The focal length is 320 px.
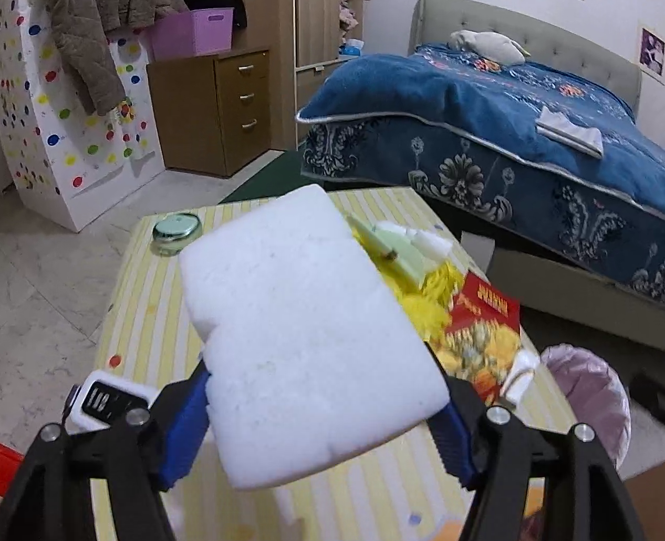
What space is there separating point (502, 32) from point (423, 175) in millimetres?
2071

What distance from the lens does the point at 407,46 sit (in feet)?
6.75

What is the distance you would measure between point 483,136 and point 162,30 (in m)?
1.42

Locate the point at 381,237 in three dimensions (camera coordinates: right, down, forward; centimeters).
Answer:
(4.7, -3.1, 30.5)

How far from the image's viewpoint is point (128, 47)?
3.237 feet

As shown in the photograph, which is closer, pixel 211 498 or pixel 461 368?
pixel 211 498

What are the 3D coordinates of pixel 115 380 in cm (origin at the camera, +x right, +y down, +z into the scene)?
(-19.0, 9.7, 22.6)

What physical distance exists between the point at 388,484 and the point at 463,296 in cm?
18.8

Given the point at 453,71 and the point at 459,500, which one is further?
the point at 453,71

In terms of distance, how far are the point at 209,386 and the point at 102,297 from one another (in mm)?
1063

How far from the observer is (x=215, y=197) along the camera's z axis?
4.292 feet

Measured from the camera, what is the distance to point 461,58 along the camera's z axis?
5.147 feet

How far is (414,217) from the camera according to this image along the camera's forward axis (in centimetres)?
46.1

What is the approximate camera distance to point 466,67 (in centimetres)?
149.2

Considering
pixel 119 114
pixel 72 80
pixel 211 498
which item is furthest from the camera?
pixel 119 114

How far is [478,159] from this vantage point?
1.745ft

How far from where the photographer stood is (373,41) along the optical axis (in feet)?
6.89

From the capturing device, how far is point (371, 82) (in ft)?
1.63

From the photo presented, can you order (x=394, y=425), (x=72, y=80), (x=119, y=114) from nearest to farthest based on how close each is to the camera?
(x=394, y=425)
(x=72, y=80)
(x=119, y=114)

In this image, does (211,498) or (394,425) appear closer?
(394,425)

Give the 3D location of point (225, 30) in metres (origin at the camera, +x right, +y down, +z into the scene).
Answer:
(-0.472, -1.102, 1.121)

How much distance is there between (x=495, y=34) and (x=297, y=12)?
4.070ft

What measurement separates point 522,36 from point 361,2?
1.21 metres
